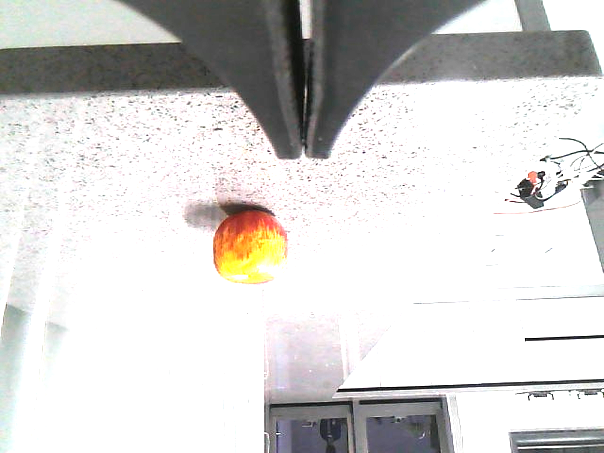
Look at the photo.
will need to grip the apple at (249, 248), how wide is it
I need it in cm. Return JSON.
{"answer_cm": 7.0}
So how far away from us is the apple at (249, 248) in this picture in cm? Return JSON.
{"answer_cm": 41.9}
